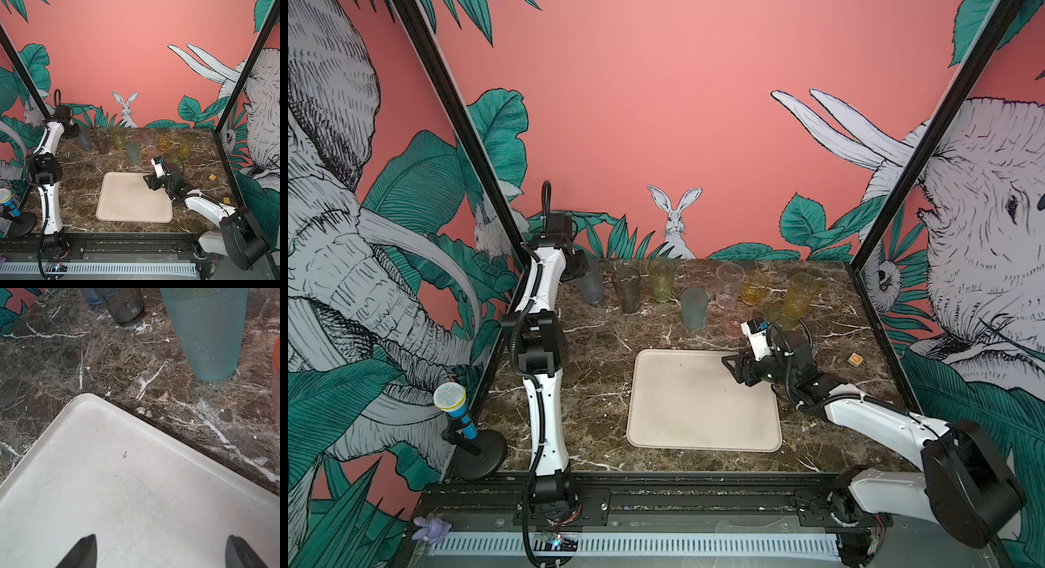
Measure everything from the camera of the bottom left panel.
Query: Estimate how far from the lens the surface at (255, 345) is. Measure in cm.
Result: 26.6 cm
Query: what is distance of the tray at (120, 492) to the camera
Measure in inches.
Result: 9.7 in
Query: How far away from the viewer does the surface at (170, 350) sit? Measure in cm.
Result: 32.3 cm
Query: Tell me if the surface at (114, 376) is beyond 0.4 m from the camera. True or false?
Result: false
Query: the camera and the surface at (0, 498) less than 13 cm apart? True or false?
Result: false
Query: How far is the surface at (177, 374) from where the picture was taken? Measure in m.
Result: 0.296 m
